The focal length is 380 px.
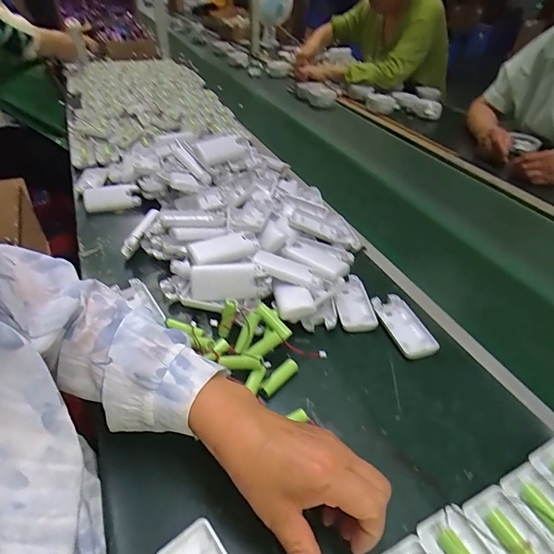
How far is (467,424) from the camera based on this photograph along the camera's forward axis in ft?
1.26

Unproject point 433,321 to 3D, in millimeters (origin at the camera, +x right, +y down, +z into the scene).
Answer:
(202, 58, 486)

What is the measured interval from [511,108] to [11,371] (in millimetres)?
1432

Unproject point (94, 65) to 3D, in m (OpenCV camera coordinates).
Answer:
(-0.593, -0.688, 1.227)

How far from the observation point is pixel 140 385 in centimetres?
31.0

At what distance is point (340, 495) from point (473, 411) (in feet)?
0.70

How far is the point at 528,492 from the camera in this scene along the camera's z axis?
326 mm

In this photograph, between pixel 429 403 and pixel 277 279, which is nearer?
pixel 429 403

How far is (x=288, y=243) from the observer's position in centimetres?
54.7

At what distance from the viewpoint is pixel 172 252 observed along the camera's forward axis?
524 mm

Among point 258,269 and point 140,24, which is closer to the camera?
point 258,269

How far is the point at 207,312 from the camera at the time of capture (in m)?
0.47

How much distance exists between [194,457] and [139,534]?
69 mm

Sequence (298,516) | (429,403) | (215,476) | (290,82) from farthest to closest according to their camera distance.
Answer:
(290,82) > (429,403) > (215,476) > (298,516)

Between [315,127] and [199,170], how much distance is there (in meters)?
0.51

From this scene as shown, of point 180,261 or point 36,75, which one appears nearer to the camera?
point 180,261

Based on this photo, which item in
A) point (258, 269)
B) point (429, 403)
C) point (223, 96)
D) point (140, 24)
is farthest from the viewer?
point (140, 24)

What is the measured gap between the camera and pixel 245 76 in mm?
1299

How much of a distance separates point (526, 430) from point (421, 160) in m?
0.72

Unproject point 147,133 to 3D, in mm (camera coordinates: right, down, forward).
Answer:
(-290, -321, 843)

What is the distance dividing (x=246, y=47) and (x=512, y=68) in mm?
984

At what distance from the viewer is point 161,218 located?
558mm

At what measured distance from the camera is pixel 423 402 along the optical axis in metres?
0.41
